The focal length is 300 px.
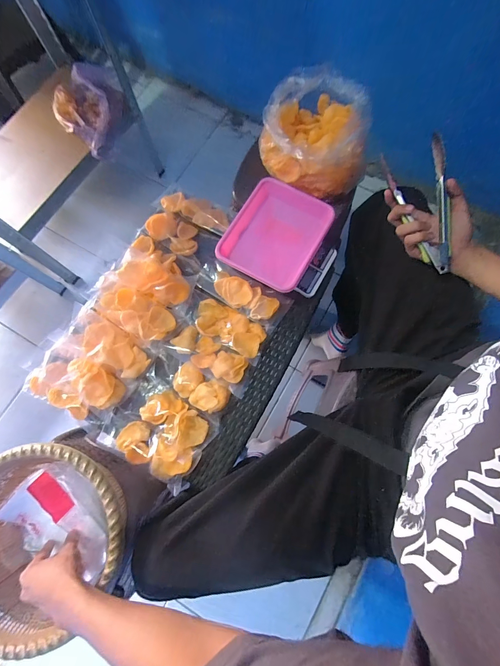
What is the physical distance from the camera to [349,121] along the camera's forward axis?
0.622m

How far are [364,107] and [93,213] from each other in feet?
3.694

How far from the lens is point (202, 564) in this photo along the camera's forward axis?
0.430 metres

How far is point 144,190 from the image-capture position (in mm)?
1326

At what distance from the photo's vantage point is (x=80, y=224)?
1.286 m

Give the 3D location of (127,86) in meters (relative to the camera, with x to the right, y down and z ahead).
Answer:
(-0.398, -0.805, 0.989)

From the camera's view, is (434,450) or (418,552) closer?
(418,552)

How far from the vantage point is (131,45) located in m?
1.291

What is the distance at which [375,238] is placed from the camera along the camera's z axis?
26.53 inches

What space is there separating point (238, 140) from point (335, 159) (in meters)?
1.007

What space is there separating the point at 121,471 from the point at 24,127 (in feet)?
3.946

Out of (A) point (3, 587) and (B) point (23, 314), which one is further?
(B) point (23, 314)

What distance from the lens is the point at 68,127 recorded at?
3.158 ft

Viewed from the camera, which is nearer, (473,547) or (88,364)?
(473,547)

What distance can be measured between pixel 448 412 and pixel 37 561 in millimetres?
607

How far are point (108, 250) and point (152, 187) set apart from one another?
0.352 meters

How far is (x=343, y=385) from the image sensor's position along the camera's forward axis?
0.615m

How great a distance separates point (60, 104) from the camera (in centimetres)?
96.3

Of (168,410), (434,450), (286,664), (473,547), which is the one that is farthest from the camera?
(168,410)

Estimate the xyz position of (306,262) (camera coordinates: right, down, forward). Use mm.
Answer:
(114, -142, 601)

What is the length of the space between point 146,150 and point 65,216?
0.430 m

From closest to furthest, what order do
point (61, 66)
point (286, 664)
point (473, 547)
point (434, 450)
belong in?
point (473, 547), point (286, 664), point (434, 450), point (61, 66)

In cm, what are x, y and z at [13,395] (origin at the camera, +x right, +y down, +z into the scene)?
(-86.2, 23.0, 109.1)
